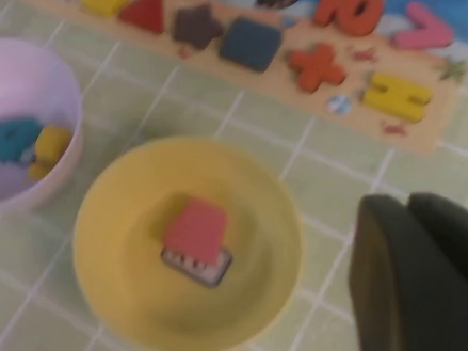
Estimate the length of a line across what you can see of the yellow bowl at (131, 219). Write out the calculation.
Physical size ≈ 12.0 cm
Edge pixels: (73, 245), (303, 245)
Size in the image = 303 - 73 = 230 px
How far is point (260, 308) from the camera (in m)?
0.340
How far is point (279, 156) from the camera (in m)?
0.393
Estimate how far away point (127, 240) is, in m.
0.383
